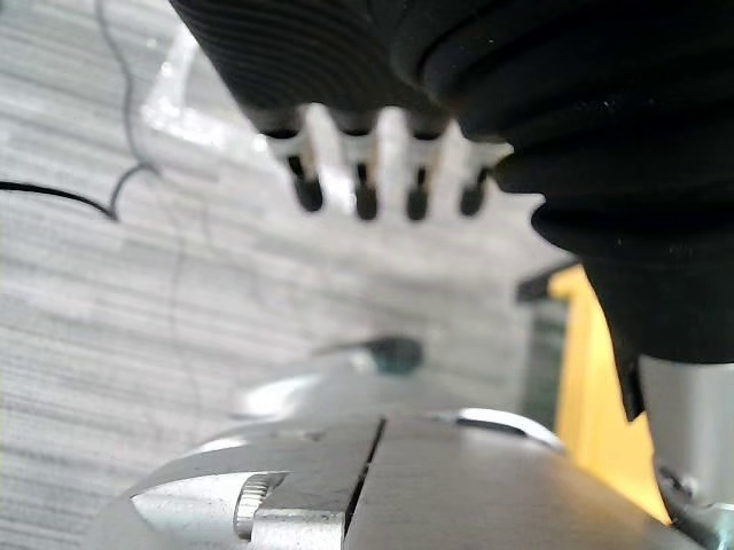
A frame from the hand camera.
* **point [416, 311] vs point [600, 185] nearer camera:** point [600, 185]
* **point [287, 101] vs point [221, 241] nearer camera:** point [287, 101]
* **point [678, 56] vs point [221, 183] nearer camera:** point [678, 56]
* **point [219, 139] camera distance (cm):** 55.5
